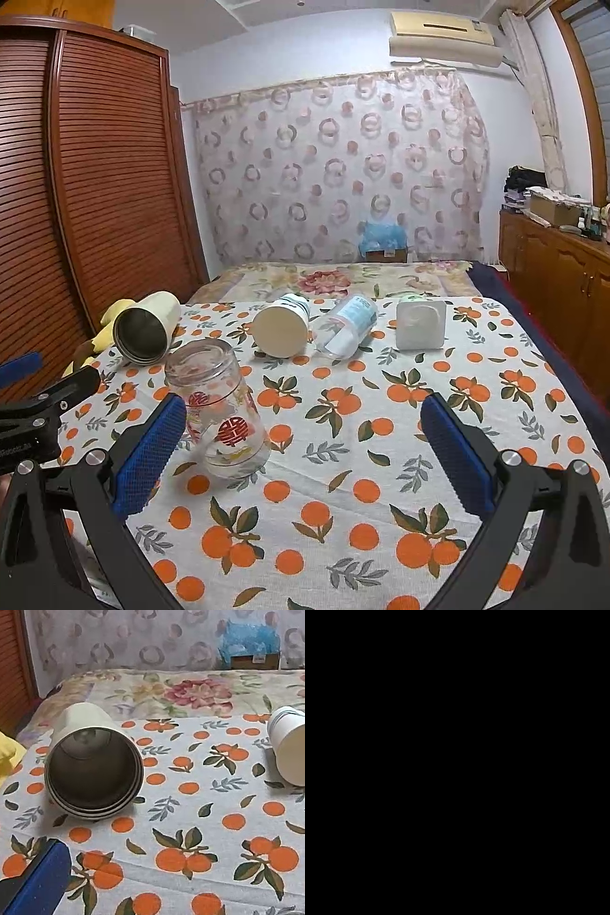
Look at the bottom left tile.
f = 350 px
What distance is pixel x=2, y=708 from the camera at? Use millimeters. Roughly 1156 millimeters from the viewpoint.
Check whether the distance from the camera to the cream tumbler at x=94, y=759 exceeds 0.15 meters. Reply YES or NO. YES
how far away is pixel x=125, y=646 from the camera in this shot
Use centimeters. Depth: 219.1 centimeters.
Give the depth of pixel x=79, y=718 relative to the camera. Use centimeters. I'd say 32.7 centimeters.
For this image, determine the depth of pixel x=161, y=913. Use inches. Close to 9.0 inches.
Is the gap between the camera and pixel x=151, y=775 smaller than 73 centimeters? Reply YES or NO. YES
